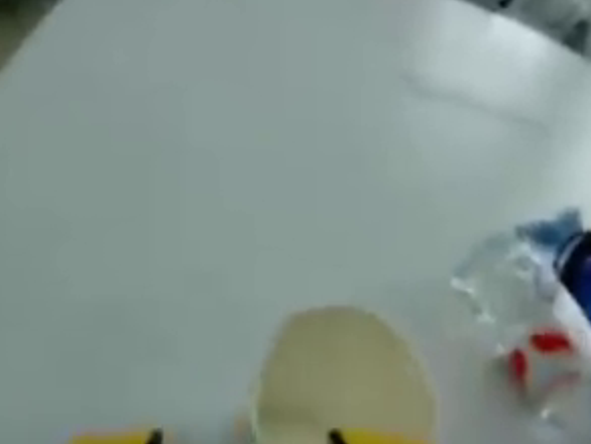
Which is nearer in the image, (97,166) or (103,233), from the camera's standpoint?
(103,233)

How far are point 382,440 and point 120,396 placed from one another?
140 millimetres

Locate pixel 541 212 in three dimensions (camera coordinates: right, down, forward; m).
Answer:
(0.248, -0.014, 0.381)

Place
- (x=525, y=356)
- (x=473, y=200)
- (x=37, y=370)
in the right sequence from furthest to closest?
(x=473, y=200), (x=525, y=356), (x=37, y=370)

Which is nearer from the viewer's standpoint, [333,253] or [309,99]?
[333,253]

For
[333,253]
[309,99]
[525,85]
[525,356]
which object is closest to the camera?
[525,356]

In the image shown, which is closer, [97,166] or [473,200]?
[97,166]

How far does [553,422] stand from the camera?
0.227 m

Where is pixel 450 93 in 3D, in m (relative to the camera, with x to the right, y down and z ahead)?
(0.197, -0.161, 0.499)

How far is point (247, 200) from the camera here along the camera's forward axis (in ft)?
0.942

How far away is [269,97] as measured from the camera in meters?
0.383

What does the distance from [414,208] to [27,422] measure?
29.5 cm

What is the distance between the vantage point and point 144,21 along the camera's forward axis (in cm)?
45.1

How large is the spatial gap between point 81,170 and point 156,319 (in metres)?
0.130

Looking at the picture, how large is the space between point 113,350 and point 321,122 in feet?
0.861

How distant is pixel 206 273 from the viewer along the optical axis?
9.49 inches

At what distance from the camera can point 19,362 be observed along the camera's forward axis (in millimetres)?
175

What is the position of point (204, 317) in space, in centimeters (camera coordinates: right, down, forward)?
(-4.8, 5.1, 22.2)

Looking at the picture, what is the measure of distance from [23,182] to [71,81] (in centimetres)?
13.6

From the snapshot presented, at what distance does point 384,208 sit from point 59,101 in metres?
0.281

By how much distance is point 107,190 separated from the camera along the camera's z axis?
0.869ft

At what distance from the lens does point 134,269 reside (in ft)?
0.756

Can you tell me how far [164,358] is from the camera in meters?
0.201
